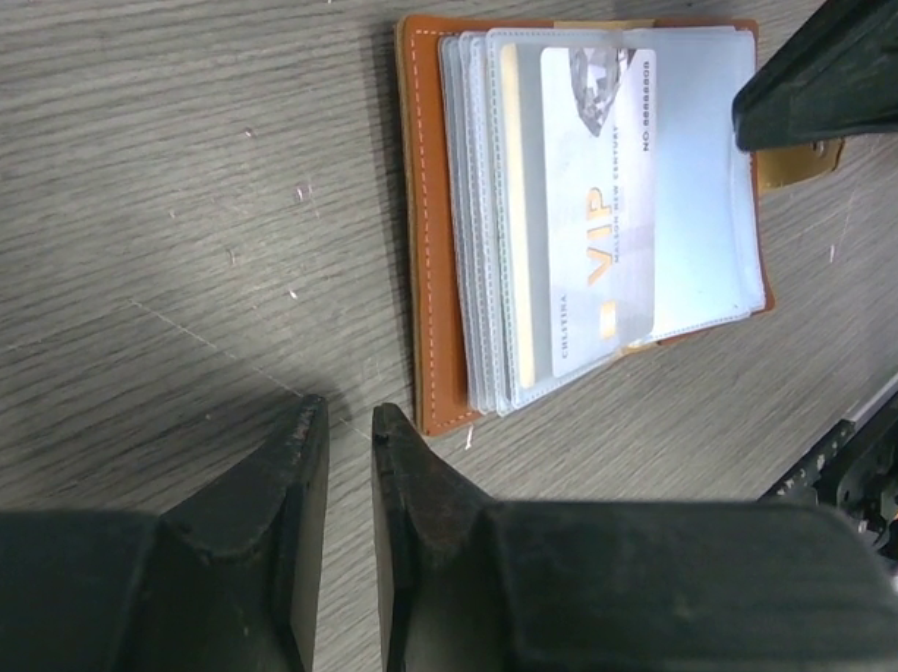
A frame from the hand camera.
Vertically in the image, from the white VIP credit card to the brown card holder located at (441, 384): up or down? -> down
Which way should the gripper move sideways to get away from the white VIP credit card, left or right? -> left
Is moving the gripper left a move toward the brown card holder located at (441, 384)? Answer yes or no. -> No.
